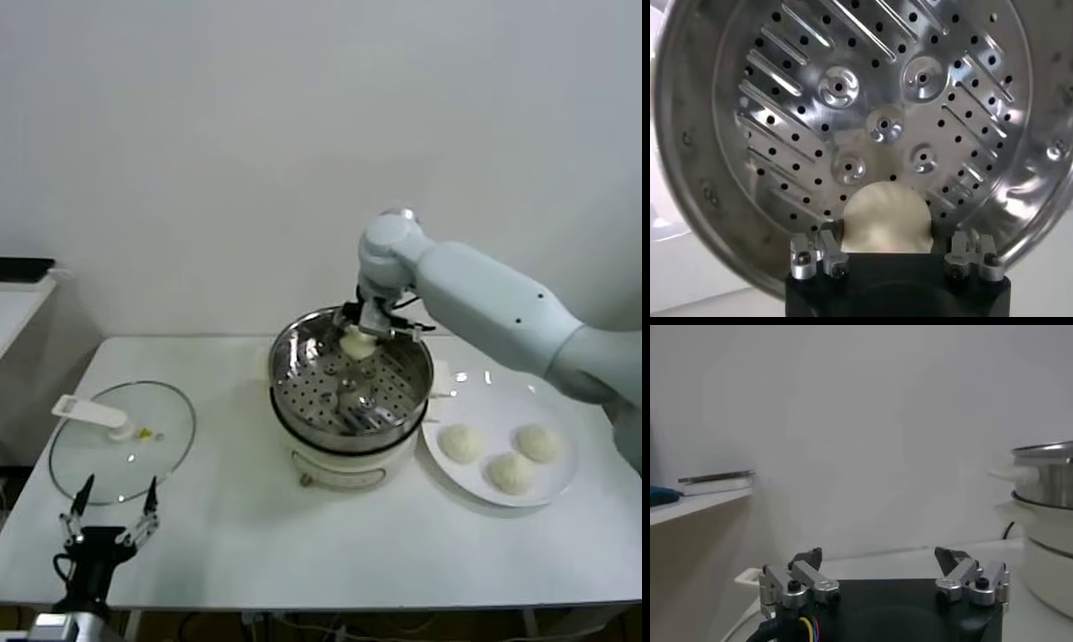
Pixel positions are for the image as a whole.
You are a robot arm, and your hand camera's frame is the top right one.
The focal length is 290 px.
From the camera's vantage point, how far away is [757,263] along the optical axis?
0.722 ft

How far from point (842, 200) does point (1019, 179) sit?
0.565ft

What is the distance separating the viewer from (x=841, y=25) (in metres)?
0.219

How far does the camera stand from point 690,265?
444mm

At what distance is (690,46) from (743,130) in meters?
0.084

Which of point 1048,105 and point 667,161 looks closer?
point 667,161

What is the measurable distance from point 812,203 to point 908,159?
0.101 m

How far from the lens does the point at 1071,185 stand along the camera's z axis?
8.51 inches

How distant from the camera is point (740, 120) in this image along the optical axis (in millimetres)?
239

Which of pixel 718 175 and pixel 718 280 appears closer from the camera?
pixel 718 175

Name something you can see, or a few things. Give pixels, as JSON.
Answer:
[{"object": "baozi", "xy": [885, 221]}]

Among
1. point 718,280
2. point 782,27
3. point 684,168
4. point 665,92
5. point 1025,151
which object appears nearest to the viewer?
point 665,92

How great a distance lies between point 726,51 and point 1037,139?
0.269 metres

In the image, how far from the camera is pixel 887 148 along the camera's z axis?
26.2 centimetres

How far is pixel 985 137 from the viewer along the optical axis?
0.268 m

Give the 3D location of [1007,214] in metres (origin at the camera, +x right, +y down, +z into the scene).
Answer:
(0.137, 0.052, 0.260)

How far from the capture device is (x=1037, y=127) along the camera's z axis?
0.254 m

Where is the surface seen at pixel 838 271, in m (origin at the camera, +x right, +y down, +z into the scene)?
(-0.012, 0.058, 0.145)
